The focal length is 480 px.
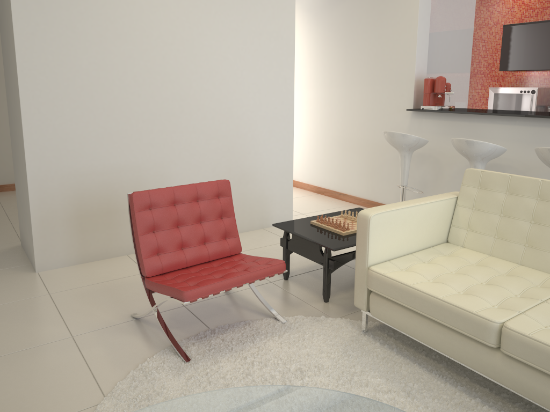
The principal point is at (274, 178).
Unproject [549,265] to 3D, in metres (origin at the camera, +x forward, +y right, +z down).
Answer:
(2.56, 1.48, 0.47)

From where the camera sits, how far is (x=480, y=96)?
7.76m

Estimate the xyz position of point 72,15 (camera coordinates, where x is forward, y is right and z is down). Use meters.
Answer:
(3.55, -1.51, -1.22)

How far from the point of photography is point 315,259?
10.7 feet

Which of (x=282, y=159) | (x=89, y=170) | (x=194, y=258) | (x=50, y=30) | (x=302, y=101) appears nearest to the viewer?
(x=194, y=258)

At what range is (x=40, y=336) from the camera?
2755mm

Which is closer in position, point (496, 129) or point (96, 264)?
point (96, 264)

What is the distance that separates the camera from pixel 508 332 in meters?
2.00

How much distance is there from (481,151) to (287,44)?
6.82 ft

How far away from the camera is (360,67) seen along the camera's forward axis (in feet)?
18.5

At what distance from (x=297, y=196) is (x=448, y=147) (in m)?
2.22

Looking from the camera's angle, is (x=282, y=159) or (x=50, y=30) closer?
(x=50, y=30)

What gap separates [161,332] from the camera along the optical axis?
2.80 m

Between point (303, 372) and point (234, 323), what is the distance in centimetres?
67

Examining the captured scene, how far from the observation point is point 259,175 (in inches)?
187

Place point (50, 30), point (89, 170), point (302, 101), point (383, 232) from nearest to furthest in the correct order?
point (383, 232), point (50, 30), point (89, 170), point (302, 101)

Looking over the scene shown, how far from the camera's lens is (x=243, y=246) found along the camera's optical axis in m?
4.33

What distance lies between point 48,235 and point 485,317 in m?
3.14

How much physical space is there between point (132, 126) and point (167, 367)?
7.04 feet

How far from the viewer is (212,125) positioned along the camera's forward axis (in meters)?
4.37

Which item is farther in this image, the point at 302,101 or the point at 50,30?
the point at 302,101

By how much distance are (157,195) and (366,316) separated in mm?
1434

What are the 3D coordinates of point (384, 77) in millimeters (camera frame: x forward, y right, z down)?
(5346, 1235, -1131)
